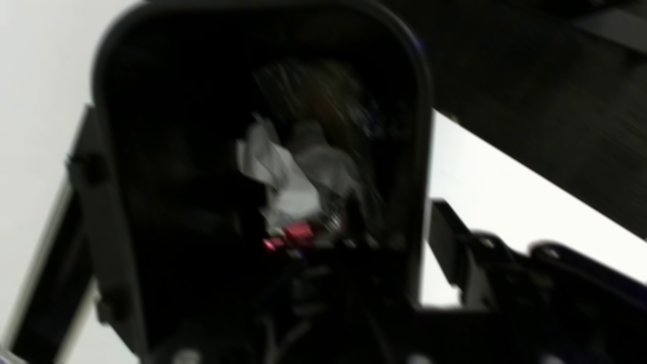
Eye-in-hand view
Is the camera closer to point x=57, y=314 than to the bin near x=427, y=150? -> No.
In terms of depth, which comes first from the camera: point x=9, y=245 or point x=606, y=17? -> Point x=9, y=245.
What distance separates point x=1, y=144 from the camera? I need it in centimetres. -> 32.7cm.
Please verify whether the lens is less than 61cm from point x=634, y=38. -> No.
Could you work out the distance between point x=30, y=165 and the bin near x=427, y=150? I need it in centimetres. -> 35.4cm.
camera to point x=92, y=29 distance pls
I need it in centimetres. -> 29.3cm.
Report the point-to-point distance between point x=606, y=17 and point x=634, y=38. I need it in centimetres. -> 8.8cm.
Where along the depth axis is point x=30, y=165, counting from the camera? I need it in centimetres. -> 32.7cm.
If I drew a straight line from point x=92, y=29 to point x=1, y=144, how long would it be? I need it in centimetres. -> 13.8cm.
